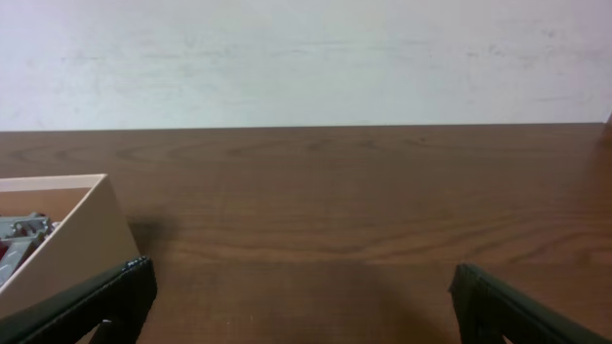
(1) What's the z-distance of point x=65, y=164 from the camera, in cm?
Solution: Approximately 50.9 centimeters.
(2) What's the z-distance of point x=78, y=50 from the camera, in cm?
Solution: Approximately 54.8 centimeters.
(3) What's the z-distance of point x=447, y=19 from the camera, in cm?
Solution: Approximately 51.4 centimeters.
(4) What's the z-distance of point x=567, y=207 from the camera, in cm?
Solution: Approximately 38.7 centimeters.
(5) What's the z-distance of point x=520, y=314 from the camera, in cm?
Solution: Approximately 6.8 centimeters.
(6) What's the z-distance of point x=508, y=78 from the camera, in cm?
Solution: Approximately 56.1 centimeters.
